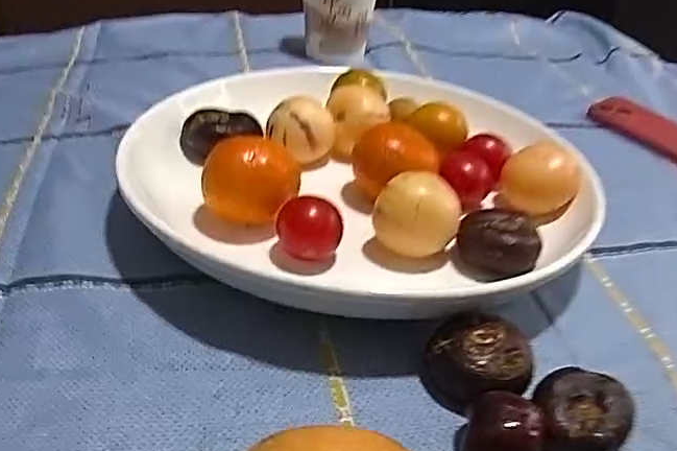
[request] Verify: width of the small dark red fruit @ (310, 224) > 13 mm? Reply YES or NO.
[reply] YES
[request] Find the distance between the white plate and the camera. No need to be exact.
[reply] 319 mm
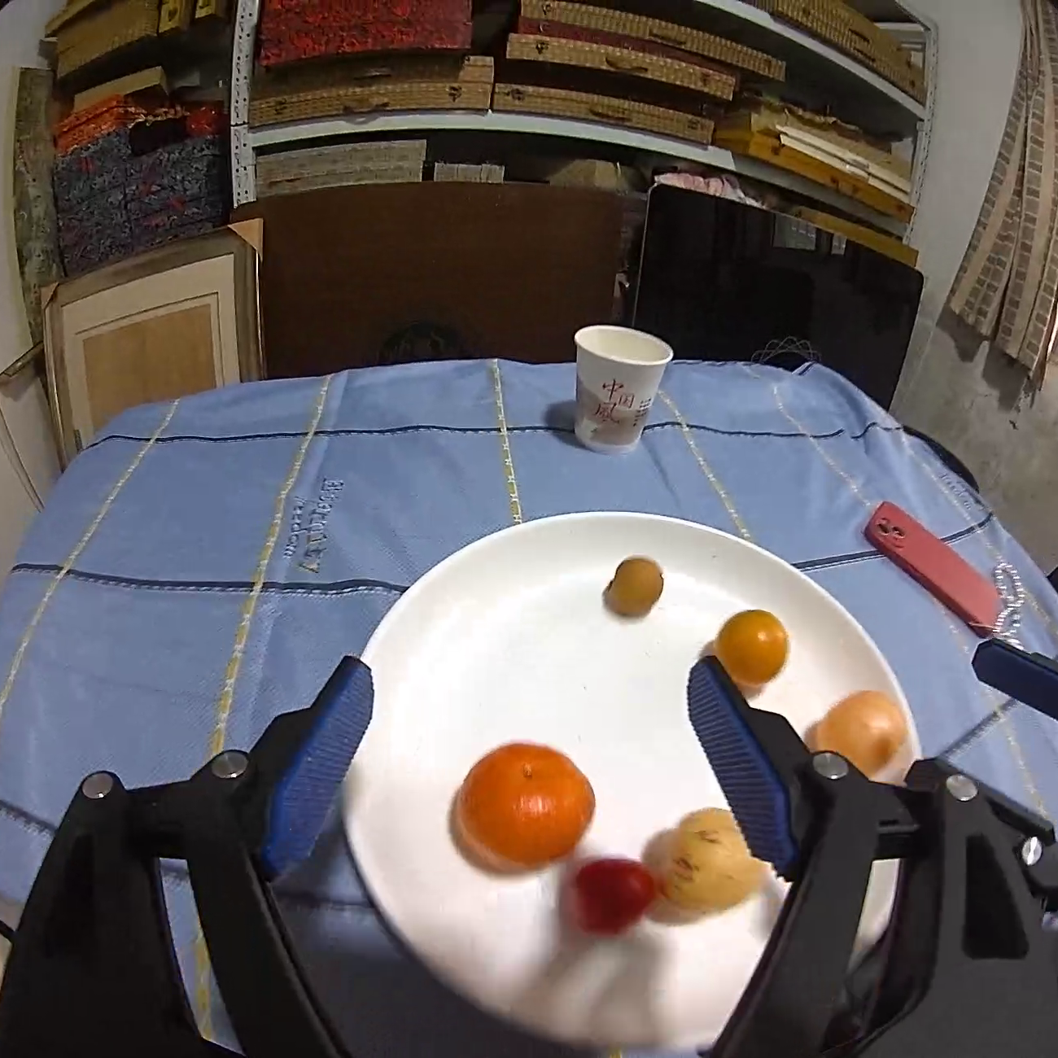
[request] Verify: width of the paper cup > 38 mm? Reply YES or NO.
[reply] YES
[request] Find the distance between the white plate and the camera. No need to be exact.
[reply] 233 mm
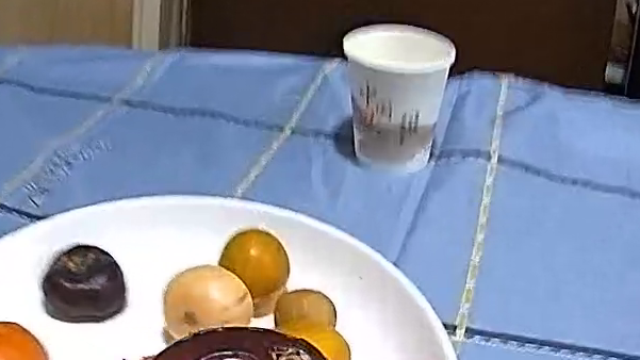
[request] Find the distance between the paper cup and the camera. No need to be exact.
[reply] 421 mm
